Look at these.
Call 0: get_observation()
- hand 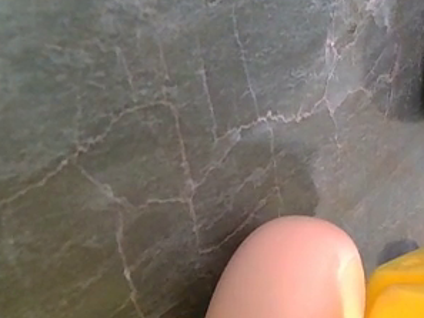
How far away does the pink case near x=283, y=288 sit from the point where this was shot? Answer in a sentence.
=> The distance between the lens and the pink case near x=283, y=288 is 3.4 inches.
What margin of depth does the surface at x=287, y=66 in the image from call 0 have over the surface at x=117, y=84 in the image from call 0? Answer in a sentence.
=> The camera's distance to the surface at x=287, y=66 in the image from call 0 is greater than its distance to the surface at x=117, y=84 in the image from call 0 by 1.1 inches.
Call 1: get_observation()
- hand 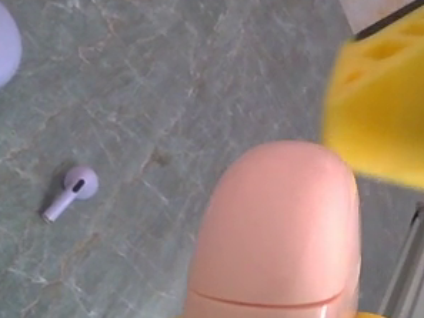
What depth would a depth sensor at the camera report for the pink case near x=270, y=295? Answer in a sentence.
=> The estimated depth of the pink case near x=270, y=295 from the camera is 2.6 inches.
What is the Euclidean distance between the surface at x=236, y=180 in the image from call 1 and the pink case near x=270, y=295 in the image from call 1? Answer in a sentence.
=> The actual distance between the surface at x=236, y=180 in the image from call 1 and the pink case near x=270, y=295 in the image from call 1 is close to 0.6 inches.
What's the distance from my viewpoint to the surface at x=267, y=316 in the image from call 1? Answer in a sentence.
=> The surface at x=267, y=316 in the image from call 1 lies at roughly 2.6 inches from the camera.
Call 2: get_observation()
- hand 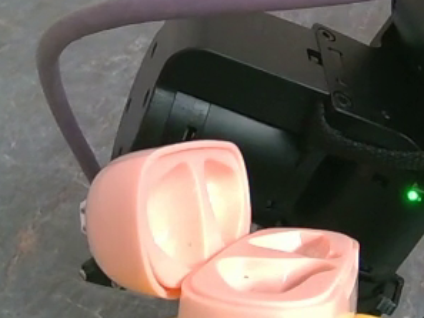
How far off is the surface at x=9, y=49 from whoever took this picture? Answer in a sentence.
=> The distance between the lens and the surface at x=9, y=49 is 20.9 inches.
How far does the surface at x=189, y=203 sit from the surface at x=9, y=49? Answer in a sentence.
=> The estimated distance from the surface at x=189, y=203 to the surface at x=9, y=49 is 19.3 inches.
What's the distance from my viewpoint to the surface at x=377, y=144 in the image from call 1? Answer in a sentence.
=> Judging by eye, the surface at x=377, y=144 in the image from call 1 is 5.1 inches from the camera.
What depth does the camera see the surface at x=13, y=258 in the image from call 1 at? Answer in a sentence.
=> The distance between the camera and the surface at x=13, y=258 in the image from call 1 comes out to 9.9 inches.
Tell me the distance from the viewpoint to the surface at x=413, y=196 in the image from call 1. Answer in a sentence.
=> Measured from the camera, the surface at x=413, y=196 in the image from call 1 is 24.8 inches away.
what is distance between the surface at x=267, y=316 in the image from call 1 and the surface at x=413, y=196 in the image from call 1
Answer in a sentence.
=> The distance of the surface at x=267, y=316 in the image from call 1 from the surface at x=413, y=196 in the image from call 1 is about 24.0 inches.
